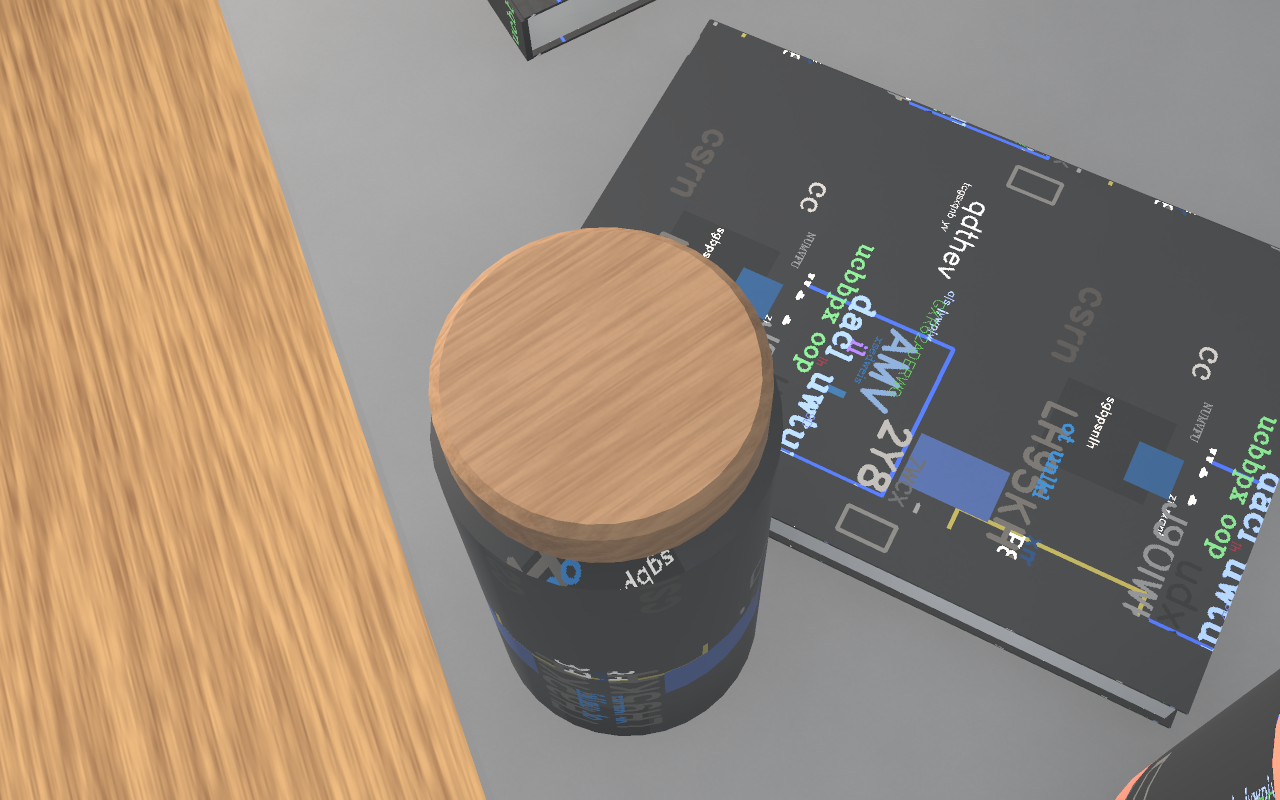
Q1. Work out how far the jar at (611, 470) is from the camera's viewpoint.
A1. The depth at the jar at (611, 470) is 248 millimeters.

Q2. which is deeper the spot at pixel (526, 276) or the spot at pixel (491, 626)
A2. Between the spot at pixel (526, 276) and the spot at pixel (491, 626), the object deeper in the scene is the spot at pixel (491, 626).

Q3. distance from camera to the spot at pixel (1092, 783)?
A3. By my estimate, the spot at pixel (1092, 783) is 363 millimeters from the camera.

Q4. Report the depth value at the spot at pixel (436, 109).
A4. From where the picture was taken, the spot at pixel (436, 109) is about 446 millimeters away.

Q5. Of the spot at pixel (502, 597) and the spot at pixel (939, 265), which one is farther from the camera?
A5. In this photo, of the spot at pixel (939, 265) and the spot at pixel (502, 597), the more distant one is the spot at pixel (939, 265).

